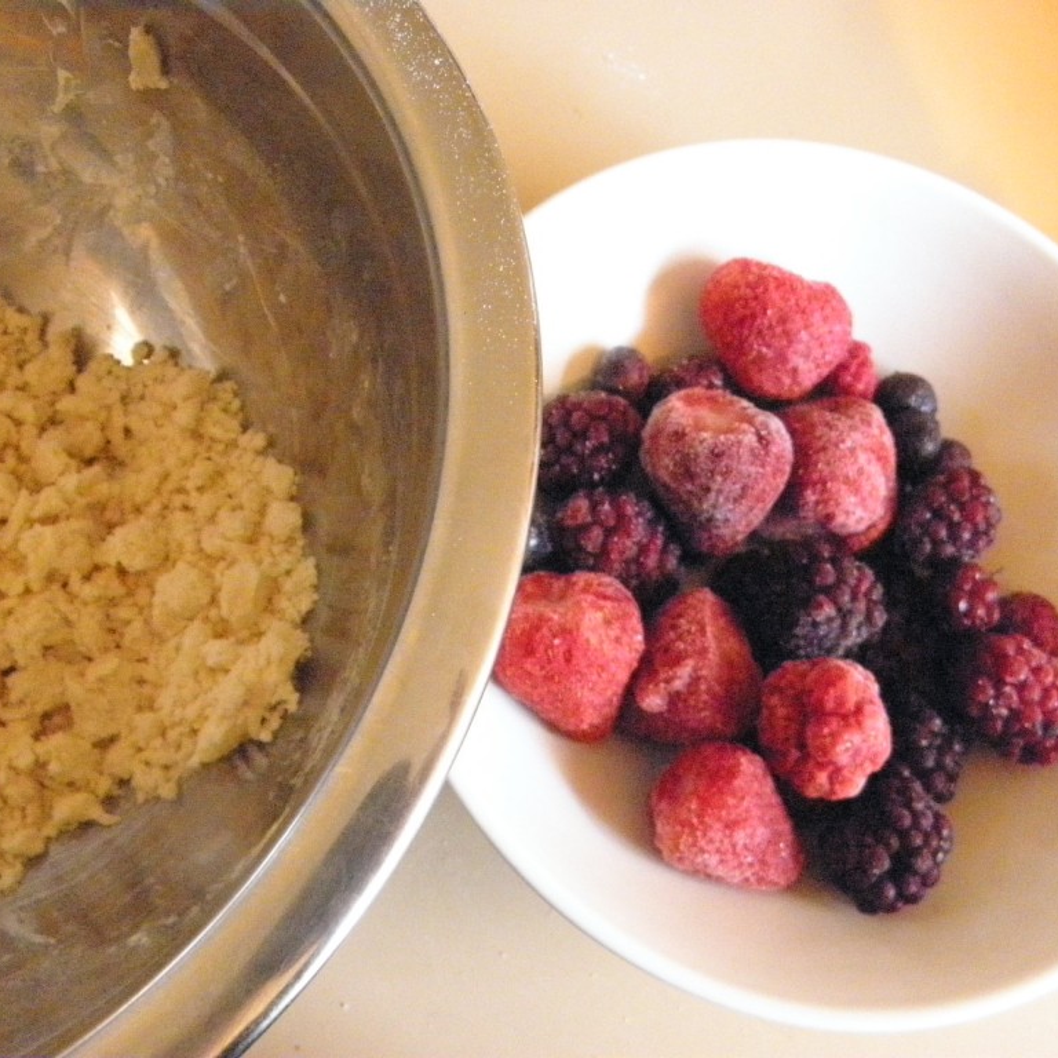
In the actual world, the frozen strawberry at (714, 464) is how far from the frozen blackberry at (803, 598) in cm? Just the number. 2.6
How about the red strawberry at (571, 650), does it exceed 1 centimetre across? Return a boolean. true
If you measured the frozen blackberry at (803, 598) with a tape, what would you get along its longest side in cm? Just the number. 2.9
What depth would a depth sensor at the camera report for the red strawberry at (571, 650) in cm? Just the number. 20.5
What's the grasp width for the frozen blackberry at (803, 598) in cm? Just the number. 2.0
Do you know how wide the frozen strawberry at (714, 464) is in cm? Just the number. 2.4
